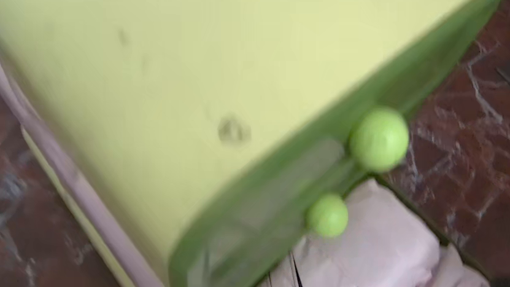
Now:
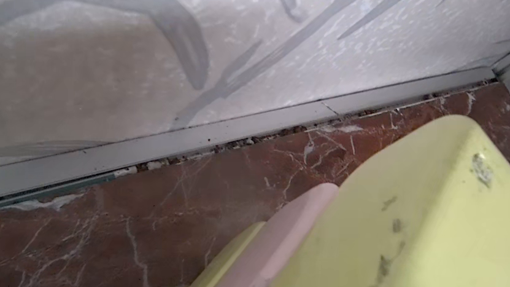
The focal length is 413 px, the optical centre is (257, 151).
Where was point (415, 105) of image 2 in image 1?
out of view
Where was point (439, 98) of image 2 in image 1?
out of view
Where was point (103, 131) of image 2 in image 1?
hidden
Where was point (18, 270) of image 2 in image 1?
hidden
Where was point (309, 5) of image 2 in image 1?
out of view
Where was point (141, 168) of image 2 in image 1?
hidden
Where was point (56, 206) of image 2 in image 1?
hidden
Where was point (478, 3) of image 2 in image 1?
out of view
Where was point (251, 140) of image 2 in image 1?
hidden
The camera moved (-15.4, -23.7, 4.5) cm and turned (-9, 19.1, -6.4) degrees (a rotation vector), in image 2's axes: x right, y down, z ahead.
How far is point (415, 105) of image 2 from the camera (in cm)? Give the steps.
In image 1: out of view, so can't triangulate
Depth by eye ≈ 53.7 cm
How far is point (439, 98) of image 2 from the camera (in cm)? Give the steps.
In image 1: out of view, so can't triangulate
Depth by eye ≈ 57.0 cm
